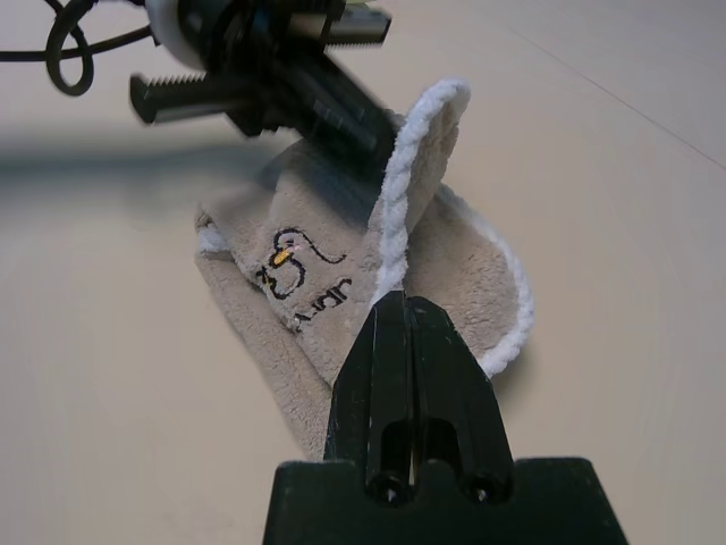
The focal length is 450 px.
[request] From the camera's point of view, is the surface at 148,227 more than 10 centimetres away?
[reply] Yes.
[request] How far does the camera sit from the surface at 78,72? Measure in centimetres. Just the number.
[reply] 32
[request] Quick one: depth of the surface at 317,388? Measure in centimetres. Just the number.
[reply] 18
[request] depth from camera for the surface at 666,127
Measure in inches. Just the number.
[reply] 17
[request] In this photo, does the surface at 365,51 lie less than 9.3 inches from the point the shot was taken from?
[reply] No.
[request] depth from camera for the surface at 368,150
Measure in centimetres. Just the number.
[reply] 17
